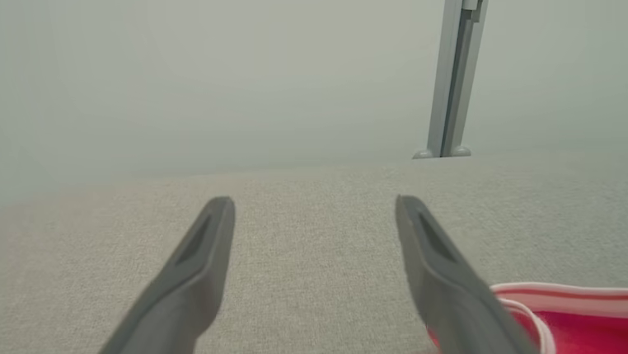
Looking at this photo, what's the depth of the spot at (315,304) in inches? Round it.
10 inches
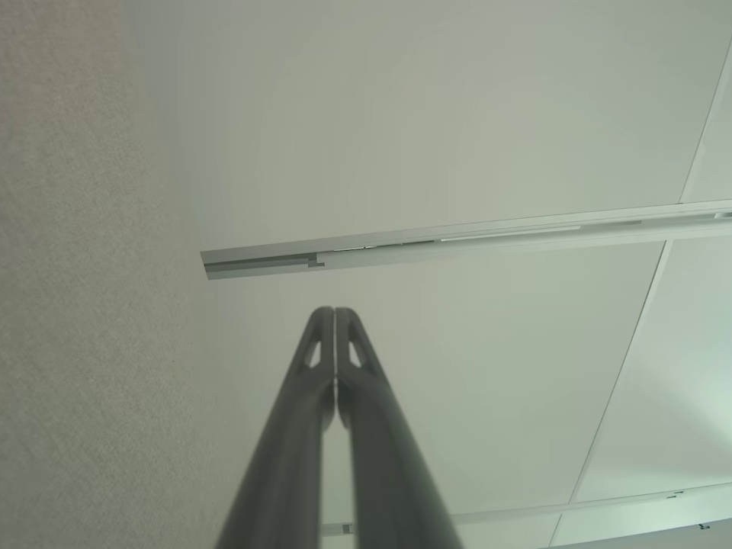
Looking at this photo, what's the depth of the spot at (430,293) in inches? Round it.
33 inches
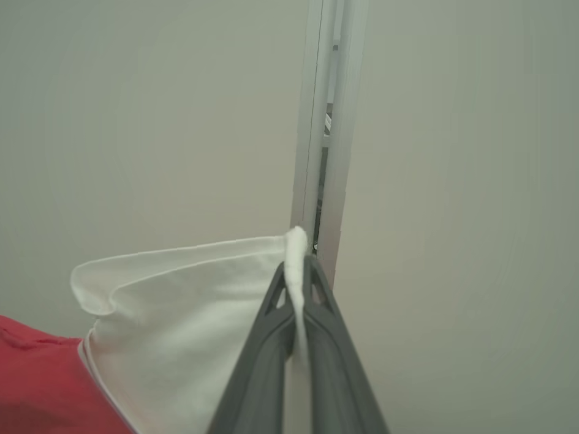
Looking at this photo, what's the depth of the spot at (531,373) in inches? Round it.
15 inches
